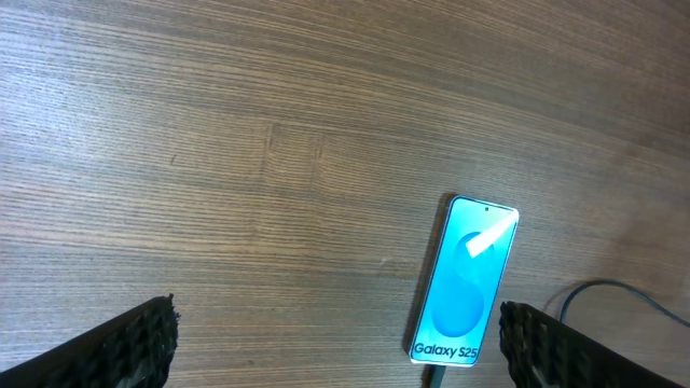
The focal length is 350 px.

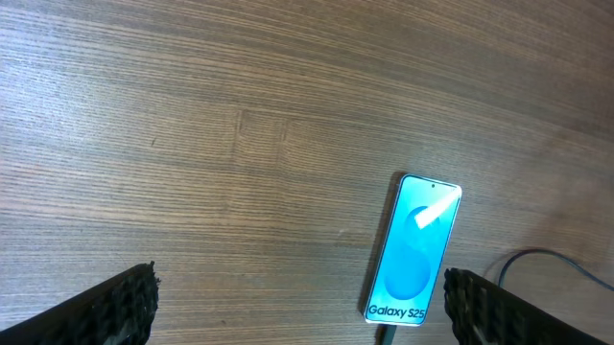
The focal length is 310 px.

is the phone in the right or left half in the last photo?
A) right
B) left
A

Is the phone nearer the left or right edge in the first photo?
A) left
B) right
B

